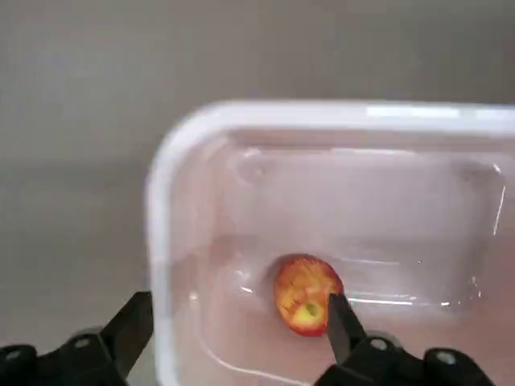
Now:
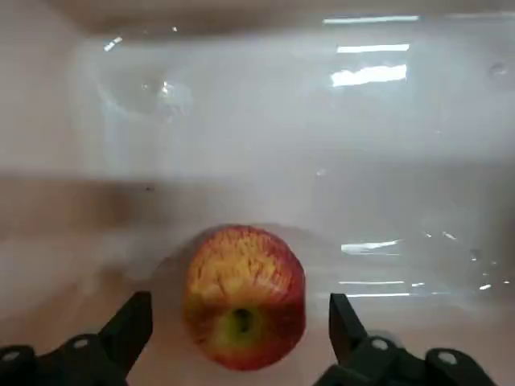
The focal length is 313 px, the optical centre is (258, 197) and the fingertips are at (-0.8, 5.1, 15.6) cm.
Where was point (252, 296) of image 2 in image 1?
[318, 297]
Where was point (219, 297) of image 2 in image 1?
[303, 297]
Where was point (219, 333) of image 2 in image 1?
[299, 316]
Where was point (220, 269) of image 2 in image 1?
[304, 282]
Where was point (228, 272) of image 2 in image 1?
[308, 284]
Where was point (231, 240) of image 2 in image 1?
[306, 266]
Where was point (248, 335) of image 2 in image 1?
[314, 318]
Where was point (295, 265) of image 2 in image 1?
[338, 280]
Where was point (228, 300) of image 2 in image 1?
[307, 299]
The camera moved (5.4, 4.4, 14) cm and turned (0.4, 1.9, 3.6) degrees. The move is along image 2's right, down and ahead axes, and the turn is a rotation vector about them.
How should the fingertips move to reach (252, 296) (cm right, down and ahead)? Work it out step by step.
In image 1: (318, 297)
Lens distortion: small
Without the rotation = (318, 297) rotated by (-0.4, -1.9, -3.6) degrees = (314, 295)
Shift in x = 314 - 252 = 62 px
Pixels from centre = 314 - 258 = 56 px
Depth = (focal length × move right - pixels from centre × move ahead) / shift = (313 × 5.4 - 56 × 14) / 62 = (1690.2 - 784) / 62 = 906.2 / 62 = 14.6 cm
Right of the camera = (x - centre x) × depth / focal length = (252 - 258) × 14.6 / 313 = -0.3 cm
Down from the camera = (y - centre y) × depth / focal length = (296 - 197) × 14.6 / 313 = 4.6 cm
Offset = (right, down, depth) - fingertips = (-0.3, 4.6, 14.6) - (-0.8, 5.1, 15.6) = (0.5, -0.5, -1.0) cm
Would closing now pinch that exact spot? yes
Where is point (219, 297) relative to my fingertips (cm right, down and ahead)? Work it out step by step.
In image 1: (303, 297)
Lens distortion: small
Without the rotation = (303, 297) rotated by (-0.4, -1.9, -3.6) degrees = (299, 296)
Shift in x = 299 - 219 = 80 px
Pixels from centre = 299 - 258 = 41 px
Depth = (focal length × move right - pixels from centre × move ahead) / shift = (313 × 5.4 - 41 × 14) / 80 = (1690.2 - 574) / 80 = 1116.2 / 80 = 14.0 cm
Right of the camera = (x - centre x) × depth / focal length = (219 - 258) × 14.0 / 313 = -1.7 cm
Down from the camera = (y - centre y) × depth / focal length = (297 - 197) × 14.0 / 313 = 4.5 cm
Offset = (right, down, depth) - fingertips = (-1.7, 4.5, 14.0) - (-0.8, 5.1, 15.6) = (-0.9, -0.6, -1.6) cm
Would closing now pinch that exact spot? yes
